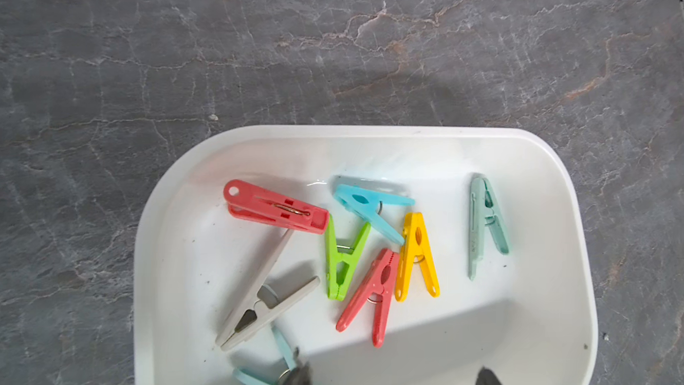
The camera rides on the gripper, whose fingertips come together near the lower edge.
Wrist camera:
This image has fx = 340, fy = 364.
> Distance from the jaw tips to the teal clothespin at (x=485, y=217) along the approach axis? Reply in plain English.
About 16.0 centimeters, forward only.
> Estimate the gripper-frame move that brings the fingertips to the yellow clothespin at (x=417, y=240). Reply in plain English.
Move the gripper 2.0 centimeters right, 4.9 centimeters down and 13.2 centimeters forward.
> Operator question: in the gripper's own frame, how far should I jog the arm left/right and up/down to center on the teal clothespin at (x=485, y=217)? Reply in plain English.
In the gripper's own frame, pointing the fingers straight at the teal clothespin at (x=485, y=217) calls for a shift of 7.3 centimeters right and 4.8 centimeters down.
